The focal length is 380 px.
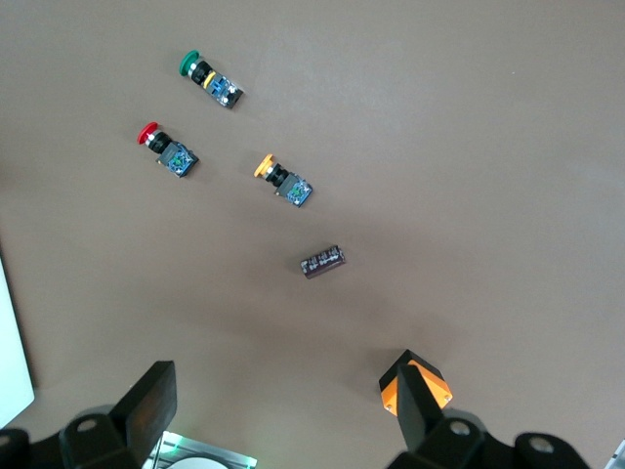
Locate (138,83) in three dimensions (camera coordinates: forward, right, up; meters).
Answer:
(0.522, -0.246, 0.212)

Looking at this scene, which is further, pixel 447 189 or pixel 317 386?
pixel 317 386

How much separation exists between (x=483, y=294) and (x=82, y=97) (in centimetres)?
65.7

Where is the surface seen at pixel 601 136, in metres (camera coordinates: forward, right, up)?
(0.520, 0.397, 0.139)

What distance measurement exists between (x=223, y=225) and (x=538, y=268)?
0.481 metres

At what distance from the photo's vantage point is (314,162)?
21.28 inches

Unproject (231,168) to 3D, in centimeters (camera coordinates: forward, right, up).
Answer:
(54.6, -12.0, 9.8)

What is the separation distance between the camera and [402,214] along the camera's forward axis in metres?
0.555

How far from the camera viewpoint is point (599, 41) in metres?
0.491

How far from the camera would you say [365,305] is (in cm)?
59.1

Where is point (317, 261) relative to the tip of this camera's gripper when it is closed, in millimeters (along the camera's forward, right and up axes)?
(389, 15, 23)

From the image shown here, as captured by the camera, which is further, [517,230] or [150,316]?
[150,316]

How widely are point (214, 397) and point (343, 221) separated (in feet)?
1.227

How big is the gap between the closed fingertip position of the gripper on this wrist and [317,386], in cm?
50.3

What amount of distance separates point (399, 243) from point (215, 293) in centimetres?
29.6

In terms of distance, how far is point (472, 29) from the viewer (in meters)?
0.492

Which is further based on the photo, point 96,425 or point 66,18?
point 66,18

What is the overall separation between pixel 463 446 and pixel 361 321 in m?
0.508

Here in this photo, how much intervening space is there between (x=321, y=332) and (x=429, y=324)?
0.170 metres

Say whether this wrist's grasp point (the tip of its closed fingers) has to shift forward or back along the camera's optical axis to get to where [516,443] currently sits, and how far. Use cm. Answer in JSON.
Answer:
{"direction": "back", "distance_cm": 6.5}

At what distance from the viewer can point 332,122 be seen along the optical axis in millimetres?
526

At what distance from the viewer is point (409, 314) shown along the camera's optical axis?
1.943ft

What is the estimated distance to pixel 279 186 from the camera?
0.525 meters

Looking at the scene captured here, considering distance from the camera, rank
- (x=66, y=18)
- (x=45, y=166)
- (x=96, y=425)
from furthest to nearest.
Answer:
(x=45, y=166), (x=66, y=18), (x=96, y=425)

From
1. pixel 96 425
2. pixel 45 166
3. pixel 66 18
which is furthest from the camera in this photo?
pixel 45 166

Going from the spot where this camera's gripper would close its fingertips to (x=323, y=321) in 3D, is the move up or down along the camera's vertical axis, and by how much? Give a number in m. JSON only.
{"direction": "down", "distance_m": 0.076}

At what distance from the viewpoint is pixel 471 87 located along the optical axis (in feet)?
1.672
